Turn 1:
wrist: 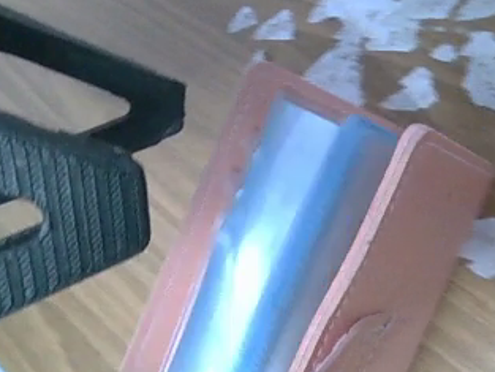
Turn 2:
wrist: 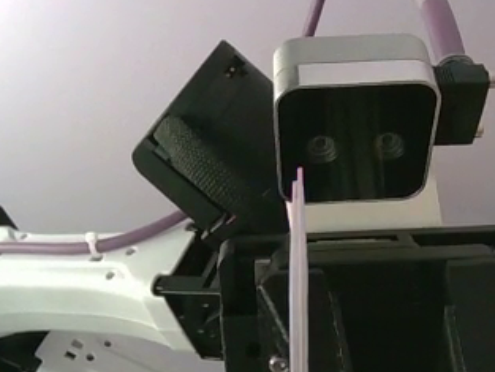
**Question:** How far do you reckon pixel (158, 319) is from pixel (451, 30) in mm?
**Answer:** 232

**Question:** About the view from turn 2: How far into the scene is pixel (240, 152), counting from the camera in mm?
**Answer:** 255

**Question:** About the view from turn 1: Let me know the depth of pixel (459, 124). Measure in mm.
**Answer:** 192

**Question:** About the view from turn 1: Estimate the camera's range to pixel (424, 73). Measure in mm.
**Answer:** 201

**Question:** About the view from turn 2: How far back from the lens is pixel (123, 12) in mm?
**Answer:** 658

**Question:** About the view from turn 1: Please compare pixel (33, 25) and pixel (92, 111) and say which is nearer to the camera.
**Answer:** pixel (33, 25)

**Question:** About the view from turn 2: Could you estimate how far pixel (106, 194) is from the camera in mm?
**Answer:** 746

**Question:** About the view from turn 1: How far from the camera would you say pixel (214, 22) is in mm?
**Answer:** 256

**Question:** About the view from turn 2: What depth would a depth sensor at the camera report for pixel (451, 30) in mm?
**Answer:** 170

